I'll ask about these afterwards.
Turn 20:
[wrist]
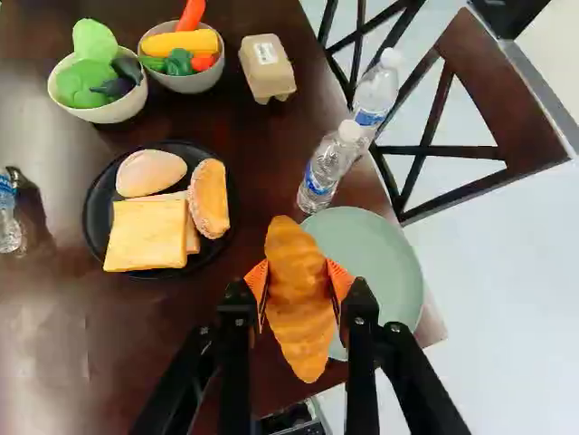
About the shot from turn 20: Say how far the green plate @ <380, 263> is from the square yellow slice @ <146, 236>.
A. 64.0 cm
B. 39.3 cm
B.
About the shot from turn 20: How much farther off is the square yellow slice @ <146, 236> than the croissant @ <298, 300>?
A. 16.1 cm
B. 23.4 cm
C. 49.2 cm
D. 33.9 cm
A.
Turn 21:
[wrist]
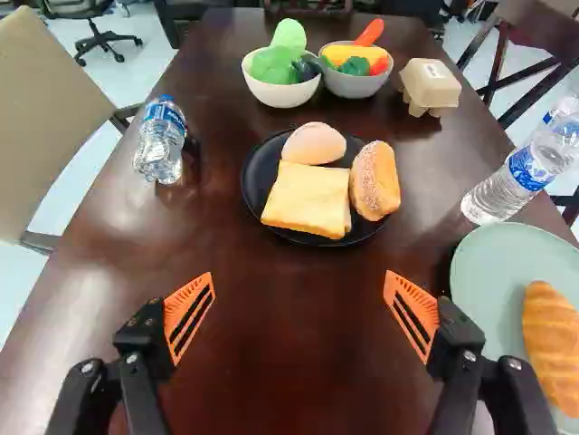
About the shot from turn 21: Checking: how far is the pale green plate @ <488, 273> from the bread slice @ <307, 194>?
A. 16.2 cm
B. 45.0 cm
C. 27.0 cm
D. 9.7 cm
C.
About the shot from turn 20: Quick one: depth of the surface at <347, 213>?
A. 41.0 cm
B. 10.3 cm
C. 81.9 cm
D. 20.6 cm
A.
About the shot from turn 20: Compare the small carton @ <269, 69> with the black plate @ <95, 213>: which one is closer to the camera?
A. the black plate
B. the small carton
A.
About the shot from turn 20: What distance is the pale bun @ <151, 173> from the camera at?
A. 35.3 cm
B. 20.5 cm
A.
